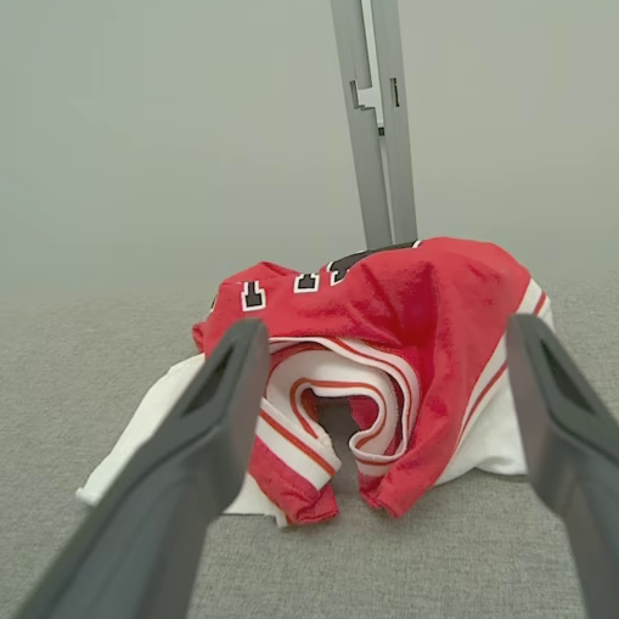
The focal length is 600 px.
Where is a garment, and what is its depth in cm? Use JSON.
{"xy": [383, 321], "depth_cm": 30.2}
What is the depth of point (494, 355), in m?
0.293
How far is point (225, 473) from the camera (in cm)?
8.4
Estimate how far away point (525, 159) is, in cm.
76.9
